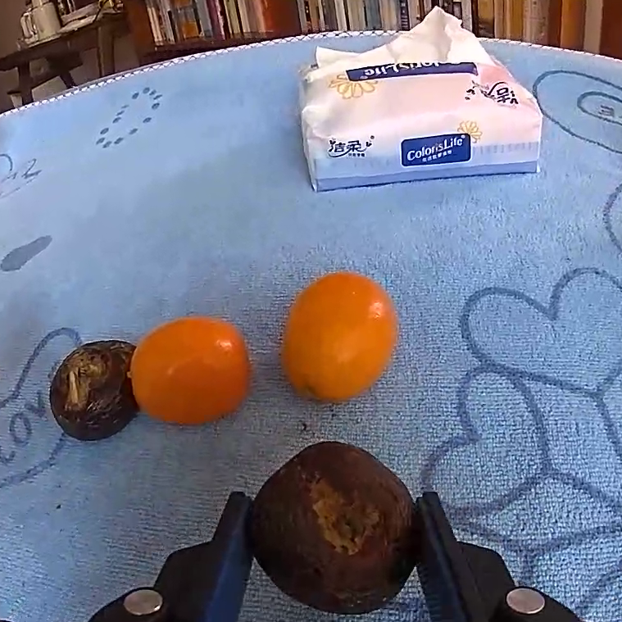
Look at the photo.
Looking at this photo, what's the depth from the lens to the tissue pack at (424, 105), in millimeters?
About 221 millimeters
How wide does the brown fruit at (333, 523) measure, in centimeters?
About 3.9 centimeters
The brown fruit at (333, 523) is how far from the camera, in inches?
About 4.1 inches
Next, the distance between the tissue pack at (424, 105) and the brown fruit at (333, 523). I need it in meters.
About 0.209 meters
